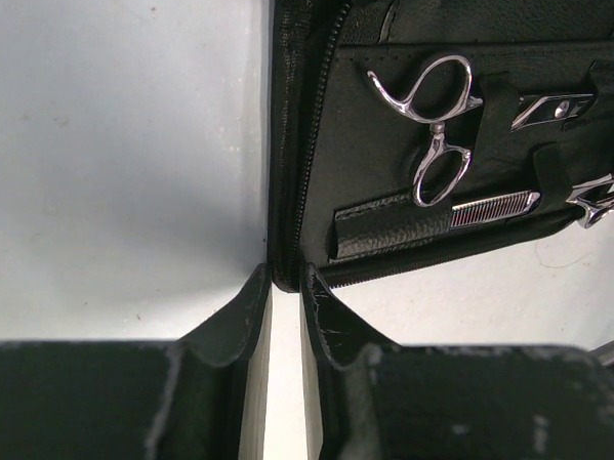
(1) Would you say the open black case located at (368, 164) is less than 7.3 cm from the gripper's fingertips? (Y/N)
Solution: Y.
